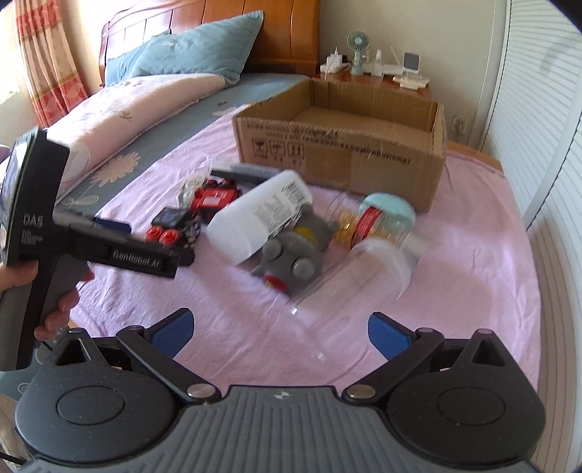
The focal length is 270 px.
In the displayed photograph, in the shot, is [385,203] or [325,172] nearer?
[385,203]

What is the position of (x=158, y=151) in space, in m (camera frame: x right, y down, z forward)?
(-0.313, -0.252, 0.608)

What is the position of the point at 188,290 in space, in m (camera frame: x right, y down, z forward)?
(-0.084, 0.037, 0.233)

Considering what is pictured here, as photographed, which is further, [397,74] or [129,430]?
[397,74]

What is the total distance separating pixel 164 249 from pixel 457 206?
0.329 m

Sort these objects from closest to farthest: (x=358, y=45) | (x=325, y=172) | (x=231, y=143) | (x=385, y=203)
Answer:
(x=385, y=203) → (x=325, y=172) → (x=231, y=143) → (x=358, y=45)

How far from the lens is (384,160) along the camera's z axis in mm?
255

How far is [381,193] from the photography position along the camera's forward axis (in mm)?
283

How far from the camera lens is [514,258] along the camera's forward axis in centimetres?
22.3

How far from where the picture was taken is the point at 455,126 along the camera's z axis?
1041mm

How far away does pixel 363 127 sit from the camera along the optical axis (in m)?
0.410

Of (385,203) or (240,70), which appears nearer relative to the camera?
(385,203)

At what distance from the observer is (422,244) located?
200 millimetres

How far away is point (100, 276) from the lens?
247 millimetres

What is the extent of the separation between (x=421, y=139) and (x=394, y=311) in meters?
0.320

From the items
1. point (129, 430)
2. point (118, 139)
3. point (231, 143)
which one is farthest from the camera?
point (118, 139)

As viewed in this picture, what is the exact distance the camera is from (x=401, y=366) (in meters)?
0.065

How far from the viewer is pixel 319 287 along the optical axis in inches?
8.86

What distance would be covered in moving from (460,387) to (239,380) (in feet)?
0.522

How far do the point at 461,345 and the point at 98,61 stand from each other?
280.6 centimetres

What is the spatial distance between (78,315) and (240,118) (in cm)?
28.6

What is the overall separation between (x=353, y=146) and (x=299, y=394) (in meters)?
0.258

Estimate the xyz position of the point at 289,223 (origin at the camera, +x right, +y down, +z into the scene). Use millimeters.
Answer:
(6, -22, 226)
